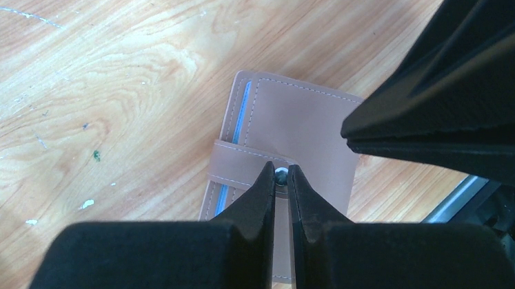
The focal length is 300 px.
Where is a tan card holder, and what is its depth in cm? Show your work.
Position in the image: (286, 113)
Edges: (215, 142), (354, 169)
Apparent size = sqrt((354 - 215)^2 + (169 - 142)^2) = 142 px
True size: about 8.6 cm
Depth = focal length * true size / apparent size = 300 * 8.6 / 142 = 18.2 cm
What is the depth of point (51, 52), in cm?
15.3
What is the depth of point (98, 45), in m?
0.16
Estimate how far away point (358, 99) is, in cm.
18.4
